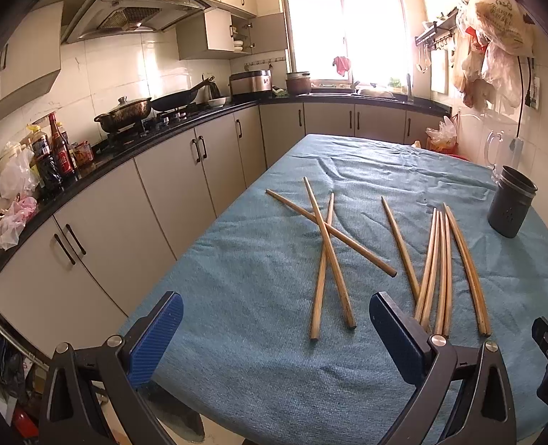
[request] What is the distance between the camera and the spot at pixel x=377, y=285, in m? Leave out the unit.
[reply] 0.194
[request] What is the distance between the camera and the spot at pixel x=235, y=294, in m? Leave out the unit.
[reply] 0.202
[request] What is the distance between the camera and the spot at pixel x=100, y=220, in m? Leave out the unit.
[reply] 0.606
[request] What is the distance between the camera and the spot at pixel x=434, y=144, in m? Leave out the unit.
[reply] 1.013
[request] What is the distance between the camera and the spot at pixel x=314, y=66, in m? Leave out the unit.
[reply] 1.717
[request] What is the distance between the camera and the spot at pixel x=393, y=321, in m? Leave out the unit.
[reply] 0.077
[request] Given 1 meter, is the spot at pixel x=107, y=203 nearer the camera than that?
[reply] Yes
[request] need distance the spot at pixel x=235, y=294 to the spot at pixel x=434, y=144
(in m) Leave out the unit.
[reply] 1.408
